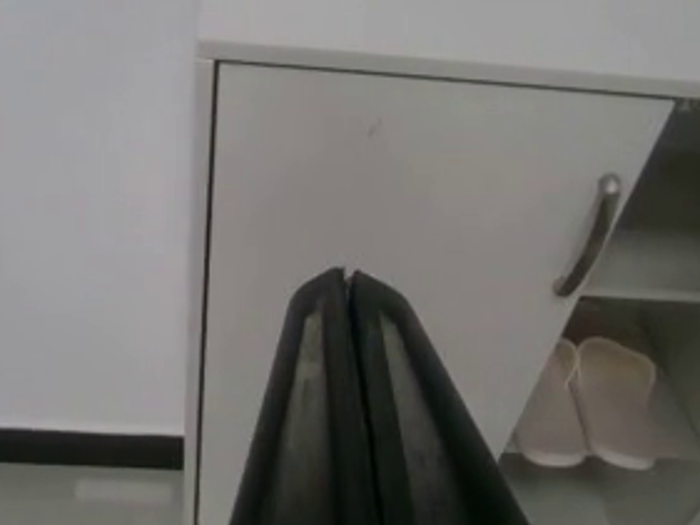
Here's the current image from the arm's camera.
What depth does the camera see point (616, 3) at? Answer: 18.9 in
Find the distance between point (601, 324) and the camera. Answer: 34.9 in
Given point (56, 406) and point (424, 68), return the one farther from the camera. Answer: Point (56, 406)
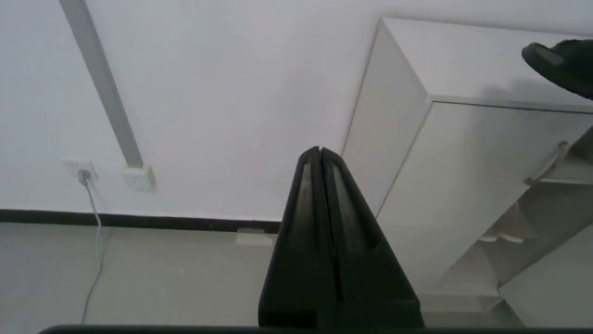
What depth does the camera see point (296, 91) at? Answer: 26.2 in
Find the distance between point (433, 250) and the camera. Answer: 25.1 in
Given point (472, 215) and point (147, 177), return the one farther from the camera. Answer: Point (147, 177)
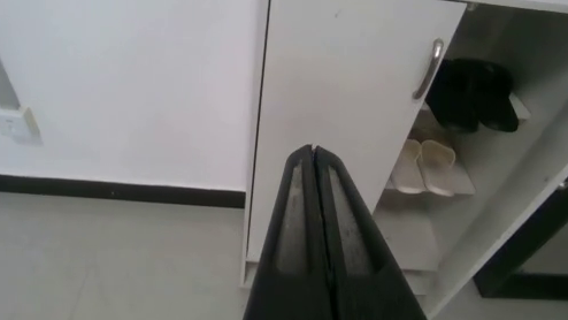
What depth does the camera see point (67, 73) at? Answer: 31.8 in
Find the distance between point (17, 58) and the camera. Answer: 30.9 in
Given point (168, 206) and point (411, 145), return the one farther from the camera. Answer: Point (168, 206)
